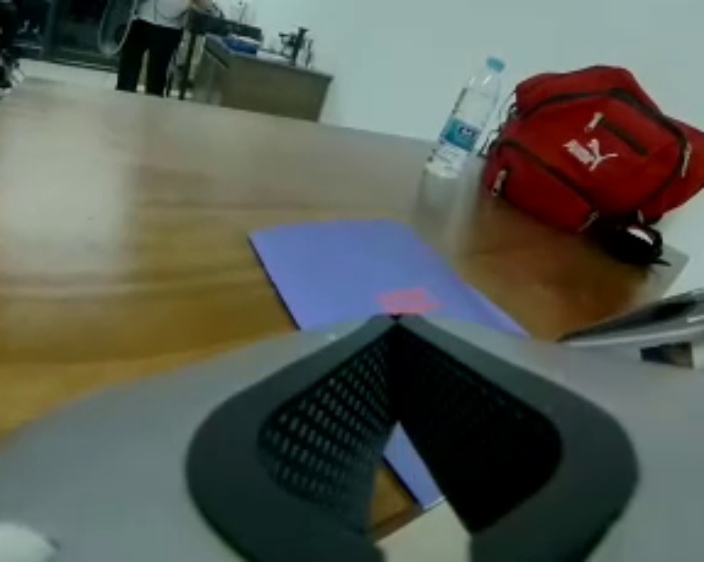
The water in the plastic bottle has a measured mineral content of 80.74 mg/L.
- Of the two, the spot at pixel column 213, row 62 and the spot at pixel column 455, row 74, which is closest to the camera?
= spot at pixel column 455, row 74
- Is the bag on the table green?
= No, it isn't.
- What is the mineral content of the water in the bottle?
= 80.74 mg/L
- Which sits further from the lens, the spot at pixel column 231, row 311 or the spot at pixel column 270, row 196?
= spot at pixel column 270, row 196
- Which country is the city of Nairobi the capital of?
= Nairobi is the capital of Kenya.
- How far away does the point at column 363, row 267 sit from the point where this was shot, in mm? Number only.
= 273
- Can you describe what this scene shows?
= A dark, mesh-textured gripper reaches over a shiny wooden table where a flat purple item with a small reddish patch lies. Farther back are a clear plastic bottle with a blue cap and a red bag with a white logo. In the background, a person in dark trousers stands near a desk against a pale wall.
